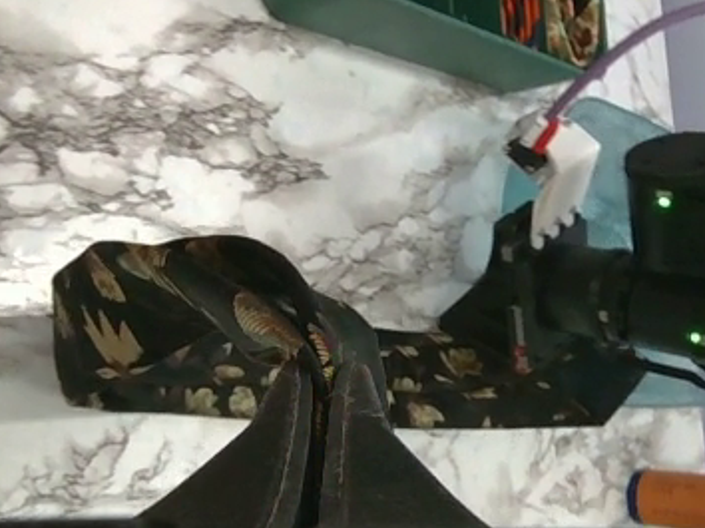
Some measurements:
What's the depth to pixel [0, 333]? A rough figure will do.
Seen from the camera, pixel [0, 333] lies at a depth of 38 centimetres.
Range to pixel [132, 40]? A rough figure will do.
Pixel [132, 40] has a depth from the camera of 44 centimetres.
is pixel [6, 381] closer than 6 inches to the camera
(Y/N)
N
